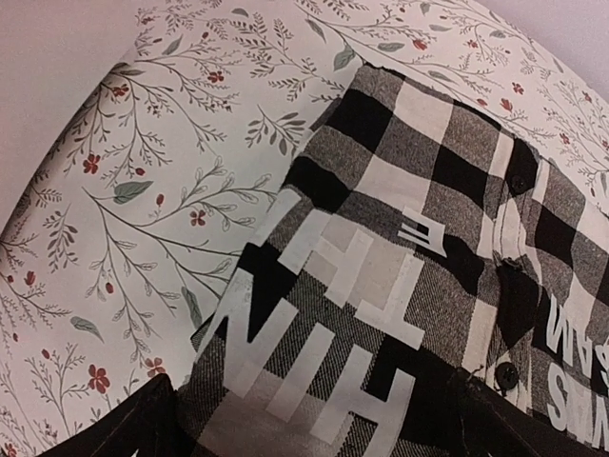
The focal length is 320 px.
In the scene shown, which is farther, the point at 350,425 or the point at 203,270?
the point at 203,270

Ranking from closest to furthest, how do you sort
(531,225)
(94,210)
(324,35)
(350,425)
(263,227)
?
(350,425) < (263,227) < (531,225) < (94,210) < (324,35)

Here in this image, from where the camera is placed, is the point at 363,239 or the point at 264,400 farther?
the point at 363,239

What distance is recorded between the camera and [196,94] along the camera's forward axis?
242 mm

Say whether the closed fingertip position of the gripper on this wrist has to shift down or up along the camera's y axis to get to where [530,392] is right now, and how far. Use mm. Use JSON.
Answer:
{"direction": "down", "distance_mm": 24}

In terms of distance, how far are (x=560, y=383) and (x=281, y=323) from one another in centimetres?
15.5

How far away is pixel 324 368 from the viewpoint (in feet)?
0.312

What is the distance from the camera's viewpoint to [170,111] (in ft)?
0.774

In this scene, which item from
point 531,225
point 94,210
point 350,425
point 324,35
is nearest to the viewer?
point 350,425

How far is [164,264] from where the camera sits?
199 mm

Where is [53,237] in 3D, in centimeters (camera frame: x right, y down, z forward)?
(-19.4, 0.8, 19.8)

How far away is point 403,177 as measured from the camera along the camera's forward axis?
0.178m

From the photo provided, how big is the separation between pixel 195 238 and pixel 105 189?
0.284 feet

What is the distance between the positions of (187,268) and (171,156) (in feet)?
0.282

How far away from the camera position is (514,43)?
11.90 inches

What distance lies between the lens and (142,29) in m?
0.269

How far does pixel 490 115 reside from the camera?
10.08 inches

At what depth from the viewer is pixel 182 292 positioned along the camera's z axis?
0.194 metres

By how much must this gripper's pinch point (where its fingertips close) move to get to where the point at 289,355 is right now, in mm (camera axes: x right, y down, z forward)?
(-6, -13, 1)

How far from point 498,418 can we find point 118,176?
259mm

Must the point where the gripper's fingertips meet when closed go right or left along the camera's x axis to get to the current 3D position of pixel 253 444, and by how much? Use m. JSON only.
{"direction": "left", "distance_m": 0.017}

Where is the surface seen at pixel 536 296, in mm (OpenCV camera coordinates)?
(122, 37, 139)

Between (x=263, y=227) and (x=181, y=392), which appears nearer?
(x=181, y=392)

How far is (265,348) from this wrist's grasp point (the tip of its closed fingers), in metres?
0.020

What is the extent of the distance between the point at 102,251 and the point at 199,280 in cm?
7.7

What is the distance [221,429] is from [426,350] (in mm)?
76

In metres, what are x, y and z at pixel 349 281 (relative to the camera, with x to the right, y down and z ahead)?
(0.016, 0.020, 0.116)
